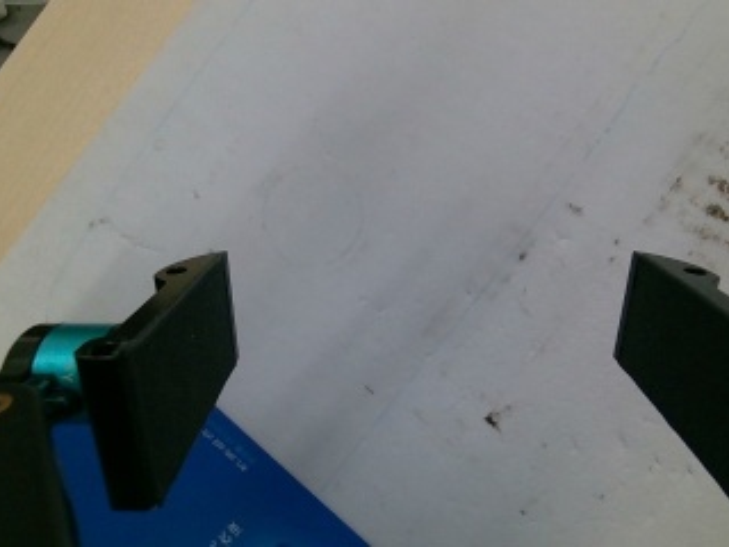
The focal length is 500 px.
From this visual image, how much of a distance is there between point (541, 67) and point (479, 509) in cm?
20.5

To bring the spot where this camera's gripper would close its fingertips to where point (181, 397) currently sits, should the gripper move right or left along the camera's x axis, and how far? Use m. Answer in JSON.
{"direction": "left", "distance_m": 0.045}

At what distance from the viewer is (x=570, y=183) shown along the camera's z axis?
221mm

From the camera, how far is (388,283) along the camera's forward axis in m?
0.232

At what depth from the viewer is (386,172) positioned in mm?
235

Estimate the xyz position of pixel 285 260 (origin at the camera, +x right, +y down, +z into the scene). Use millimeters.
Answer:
(-38, -6, 241)

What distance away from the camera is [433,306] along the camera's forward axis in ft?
0.749

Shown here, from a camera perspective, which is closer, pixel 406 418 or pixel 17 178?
pixel 406 418

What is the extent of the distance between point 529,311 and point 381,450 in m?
0.093

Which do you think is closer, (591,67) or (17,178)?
(591,67)

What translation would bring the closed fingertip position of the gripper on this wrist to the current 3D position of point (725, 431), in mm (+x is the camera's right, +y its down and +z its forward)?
(44, 18, -36)

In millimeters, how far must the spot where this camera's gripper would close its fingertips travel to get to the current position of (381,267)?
121

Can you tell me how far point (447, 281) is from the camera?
8.96 inches

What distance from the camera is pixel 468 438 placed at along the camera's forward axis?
8.78 inches

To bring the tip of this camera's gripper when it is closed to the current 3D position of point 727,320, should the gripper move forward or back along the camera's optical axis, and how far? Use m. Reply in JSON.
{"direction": "back", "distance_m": 0.037}

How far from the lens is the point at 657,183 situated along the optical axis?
0.215 metres

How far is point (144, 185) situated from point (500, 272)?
18.2 cm

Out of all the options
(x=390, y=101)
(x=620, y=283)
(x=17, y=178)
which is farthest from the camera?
(x=17, y=178)

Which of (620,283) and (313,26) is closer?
(620,283)

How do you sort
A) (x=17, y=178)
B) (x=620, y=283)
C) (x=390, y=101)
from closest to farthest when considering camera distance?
(x=620, y=283), (x=390, y=101), (x=17, y=178)

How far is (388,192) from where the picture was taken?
0.234 metres

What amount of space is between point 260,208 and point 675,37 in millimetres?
207

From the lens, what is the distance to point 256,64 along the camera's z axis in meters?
0.248

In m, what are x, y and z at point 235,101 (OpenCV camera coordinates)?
(-0.064, -0.086, 0.249)

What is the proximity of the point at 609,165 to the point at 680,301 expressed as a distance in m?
0.151

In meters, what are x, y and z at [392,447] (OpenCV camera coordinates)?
(0.013, 0.081, 0.228)

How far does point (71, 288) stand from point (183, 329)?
0.210 meters
